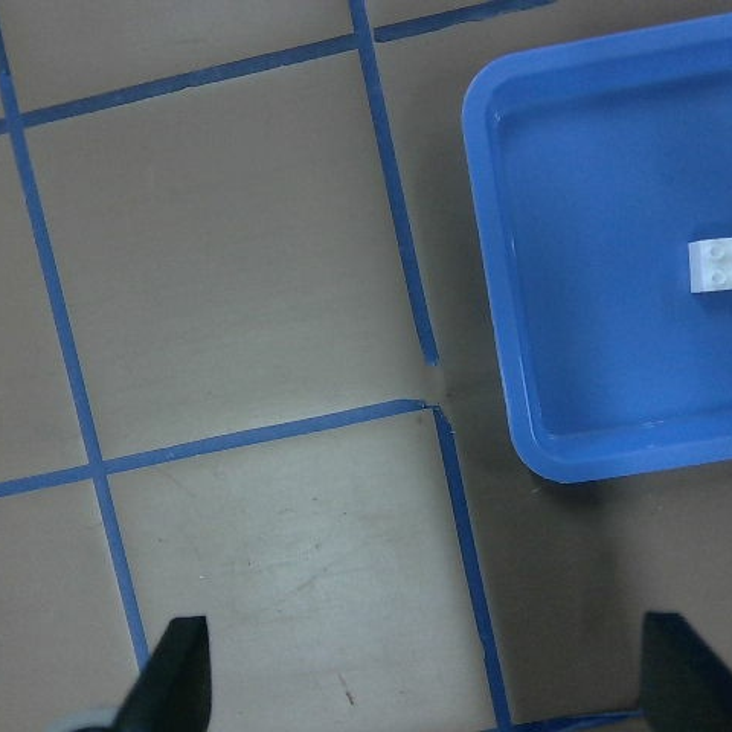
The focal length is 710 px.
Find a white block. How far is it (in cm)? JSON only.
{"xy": [722, 263], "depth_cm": 43.7}
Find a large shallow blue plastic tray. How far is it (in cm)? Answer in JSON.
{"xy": [622, 148], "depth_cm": 45.2}
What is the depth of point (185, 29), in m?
0.460
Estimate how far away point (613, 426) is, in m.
0.469
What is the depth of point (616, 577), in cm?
47.7
